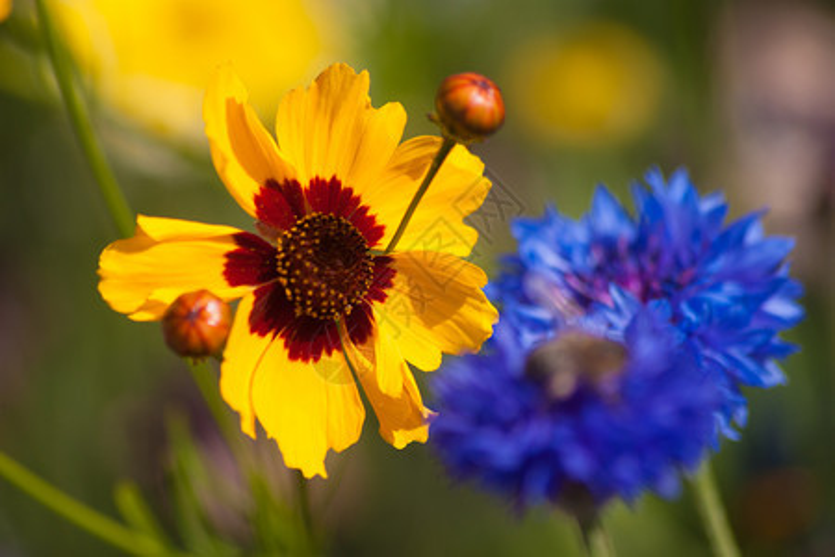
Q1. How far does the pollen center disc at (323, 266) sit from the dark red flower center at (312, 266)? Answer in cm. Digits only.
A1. 0.1

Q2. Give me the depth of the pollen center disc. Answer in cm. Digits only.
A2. 14.4

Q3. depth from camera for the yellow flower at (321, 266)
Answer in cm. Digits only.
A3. 14.4

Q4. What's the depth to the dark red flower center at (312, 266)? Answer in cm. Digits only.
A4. 14.4

